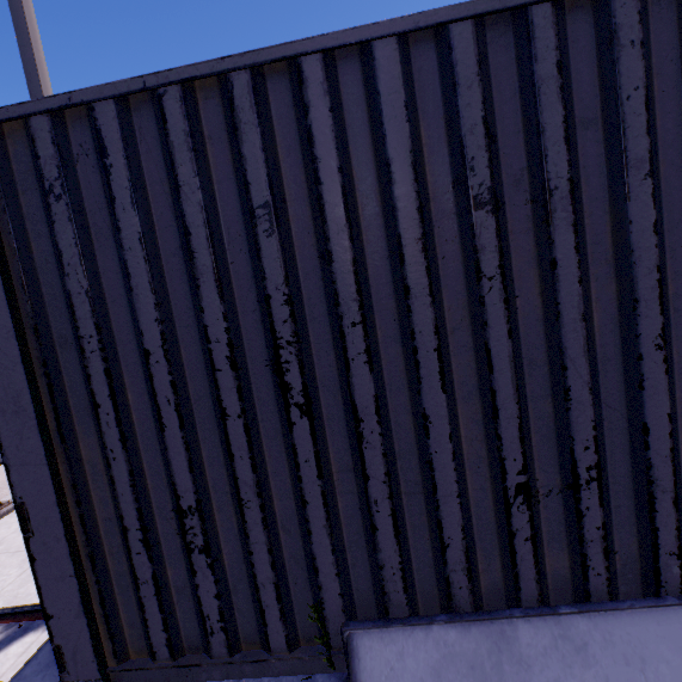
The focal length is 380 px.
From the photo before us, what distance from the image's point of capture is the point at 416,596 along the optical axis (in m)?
1.72

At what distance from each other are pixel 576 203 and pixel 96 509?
7.94 ft

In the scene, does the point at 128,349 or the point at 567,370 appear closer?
the point at 567,370

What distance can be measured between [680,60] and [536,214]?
710 mm

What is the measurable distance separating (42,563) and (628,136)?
298 cm

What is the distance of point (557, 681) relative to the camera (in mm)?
1522

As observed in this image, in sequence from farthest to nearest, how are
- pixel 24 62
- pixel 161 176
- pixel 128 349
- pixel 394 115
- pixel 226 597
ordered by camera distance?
pixel 24 62
pixel 226 597
pixel 128 349
pixel 161 176
pixel 394 115

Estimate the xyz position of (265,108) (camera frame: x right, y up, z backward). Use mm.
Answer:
(-293, 910, -1463)

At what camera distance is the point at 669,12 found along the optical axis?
132 centimetres

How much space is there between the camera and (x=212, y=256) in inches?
60.8

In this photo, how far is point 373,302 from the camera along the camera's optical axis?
1551mm

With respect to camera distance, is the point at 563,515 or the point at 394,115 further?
the point at 563,515

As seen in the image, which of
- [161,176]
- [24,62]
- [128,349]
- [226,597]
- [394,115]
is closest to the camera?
[394,115]

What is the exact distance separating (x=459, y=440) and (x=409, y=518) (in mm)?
414

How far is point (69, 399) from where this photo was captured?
5.65 ft

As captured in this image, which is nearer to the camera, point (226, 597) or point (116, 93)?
point (116, 93)

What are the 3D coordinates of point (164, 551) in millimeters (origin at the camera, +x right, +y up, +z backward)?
(-815, -966, -1794)

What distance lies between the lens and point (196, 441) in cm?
169

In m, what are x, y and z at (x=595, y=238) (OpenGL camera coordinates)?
(0.97, 0.39, -1.45)

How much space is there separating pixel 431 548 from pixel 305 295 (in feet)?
4.01

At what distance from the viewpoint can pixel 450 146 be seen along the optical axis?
143 centimetres

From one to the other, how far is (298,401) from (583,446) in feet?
3.81

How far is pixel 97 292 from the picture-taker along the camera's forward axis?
1.62 meters
